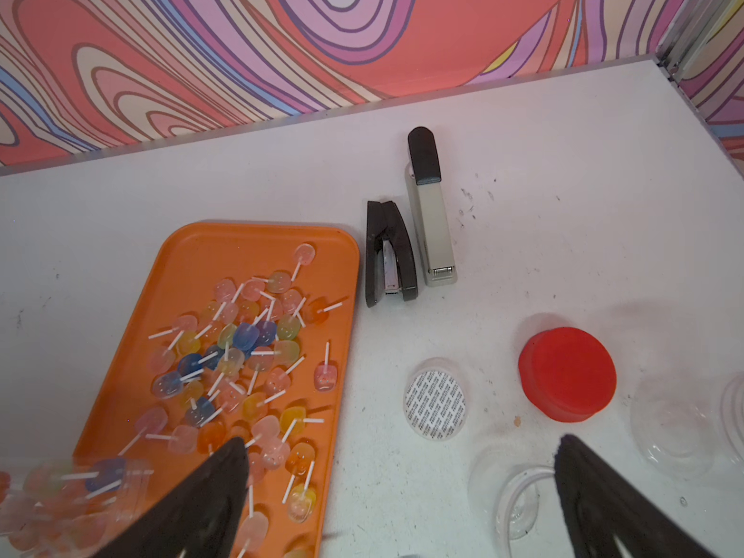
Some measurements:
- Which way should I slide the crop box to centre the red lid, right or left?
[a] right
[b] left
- a
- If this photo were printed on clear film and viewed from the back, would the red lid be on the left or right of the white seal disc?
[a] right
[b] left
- b
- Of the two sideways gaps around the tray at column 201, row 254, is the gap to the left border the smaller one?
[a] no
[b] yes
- b
